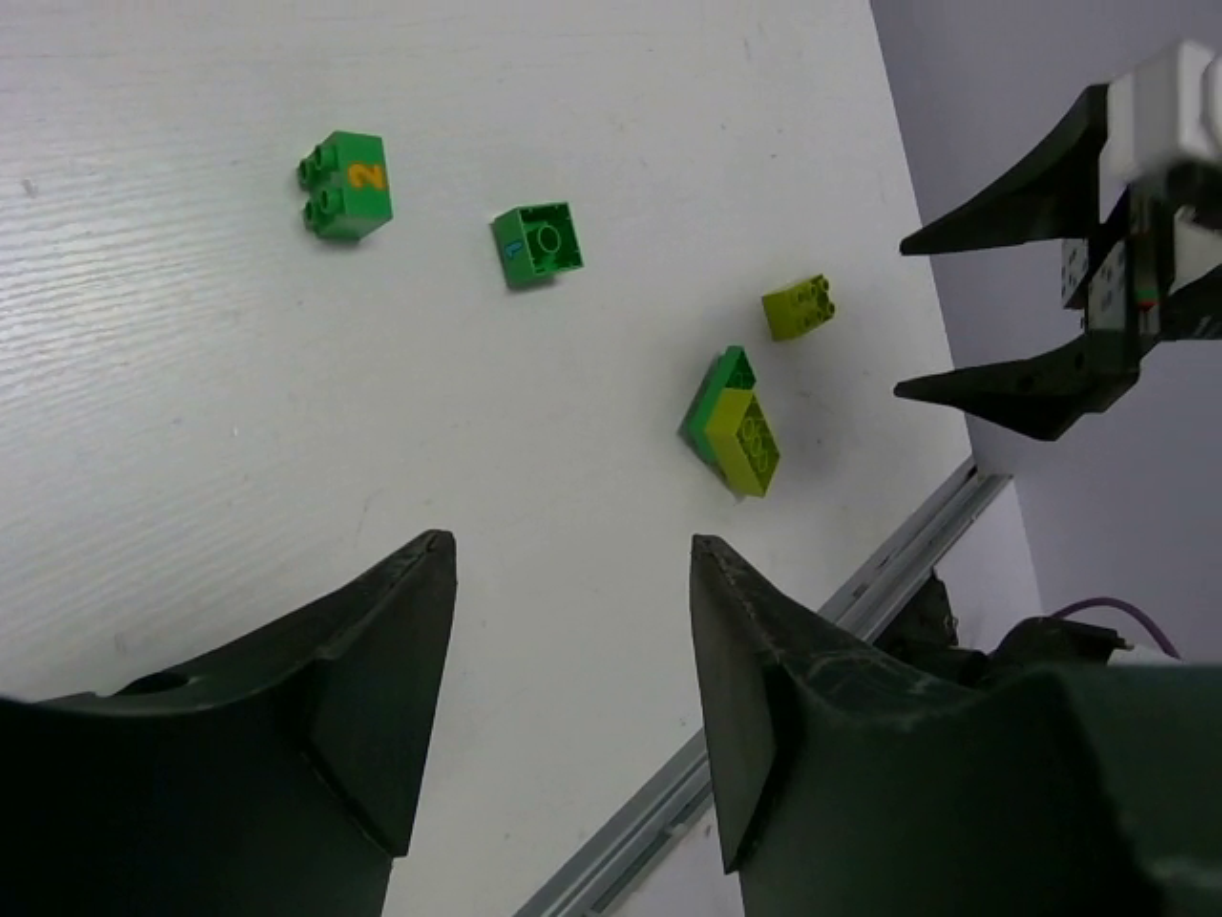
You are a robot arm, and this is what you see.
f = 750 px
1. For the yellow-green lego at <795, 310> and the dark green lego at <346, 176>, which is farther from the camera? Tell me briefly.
The yellow-green lego, it's more distant.
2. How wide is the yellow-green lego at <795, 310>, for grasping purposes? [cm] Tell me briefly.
The yellow-green lego at <795, 310>: about 3.2 cm.
